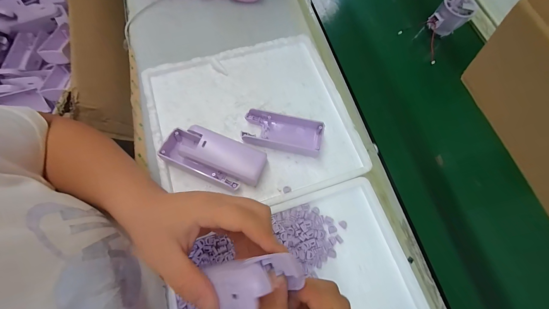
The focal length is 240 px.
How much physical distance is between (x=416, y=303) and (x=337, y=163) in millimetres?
184

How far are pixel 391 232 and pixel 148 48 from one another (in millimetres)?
516

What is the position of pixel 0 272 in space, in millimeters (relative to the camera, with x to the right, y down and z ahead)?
(-165, 71, 142)

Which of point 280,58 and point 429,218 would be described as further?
point 429,218

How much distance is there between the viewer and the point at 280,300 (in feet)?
0.512

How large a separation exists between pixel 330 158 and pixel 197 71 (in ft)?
0.801

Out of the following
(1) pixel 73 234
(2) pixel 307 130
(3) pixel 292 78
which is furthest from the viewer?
(3) pixel 292 78

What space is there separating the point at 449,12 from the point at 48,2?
2.572ft

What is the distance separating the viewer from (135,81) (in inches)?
15.02

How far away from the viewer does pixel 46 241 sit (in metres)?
0.167

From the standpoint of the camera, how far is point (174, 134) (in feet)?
1.009

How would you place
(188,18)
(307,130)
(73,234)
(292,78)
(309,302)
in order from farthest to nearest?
(188,18) → (292,78) → (307,130) → (73,234) → (309,302)

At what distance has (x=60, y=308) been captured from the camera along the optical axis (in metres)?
0.156

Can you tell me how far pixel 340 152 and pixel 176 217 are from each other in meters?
0.232

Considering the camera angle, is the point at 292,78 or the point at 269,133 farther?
the point at 292,78

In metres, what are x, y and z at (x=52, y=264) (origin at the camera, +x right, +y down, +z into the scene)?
(-0.153, 0.076, 0.163)

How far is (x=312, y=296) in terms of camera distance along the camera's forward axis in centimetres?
16.1

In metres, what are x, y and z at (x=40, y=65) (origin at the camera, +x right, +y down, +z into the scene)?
(-0.460, -0.176, 0.463)

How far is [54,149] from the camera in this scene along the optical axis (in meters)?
0.257

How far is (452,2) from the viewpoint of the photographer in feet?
1.388

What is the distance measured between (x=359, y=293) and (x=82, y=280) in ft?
0.882

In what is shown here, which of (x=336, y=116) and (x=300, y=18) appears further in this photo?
(x=300, y=18)

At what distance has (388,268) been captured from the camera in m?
0.285
